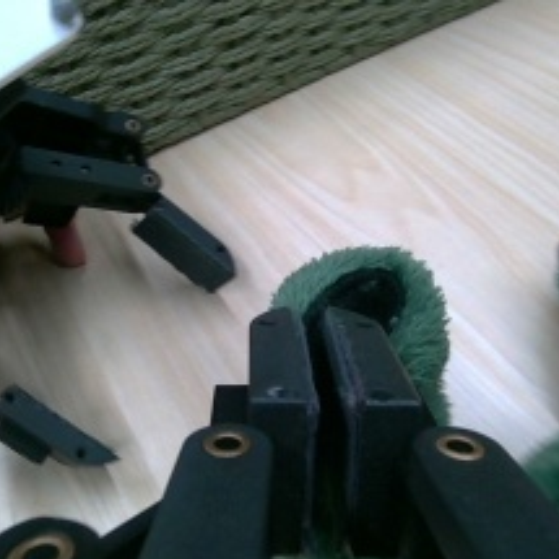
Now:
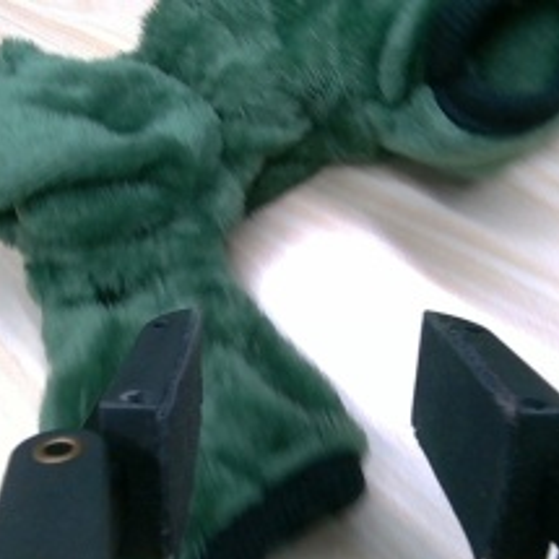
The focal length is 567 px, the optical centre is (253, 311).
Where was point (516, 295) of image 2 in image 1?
out of view
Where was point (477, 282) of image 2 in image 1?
out of view
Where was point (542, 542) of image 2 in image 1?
on the gripper
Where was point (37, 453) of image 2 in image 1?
on the gripper
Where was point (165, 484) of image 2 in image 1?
on the gripper
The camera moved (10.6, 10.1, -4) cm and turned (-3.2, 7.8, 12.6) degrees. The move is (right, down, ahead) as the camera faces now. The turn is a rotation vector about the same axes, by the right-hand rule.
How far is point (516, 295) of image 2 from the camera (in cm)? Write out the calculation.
In image 1: out of view, so can't triangulate
Depth by eye ≈ 15.7 cm
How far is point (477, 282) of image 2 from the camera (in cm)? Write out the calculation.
In image 1: out of view, so can't triangulate
Depth by eye ≈ 16.1 cm
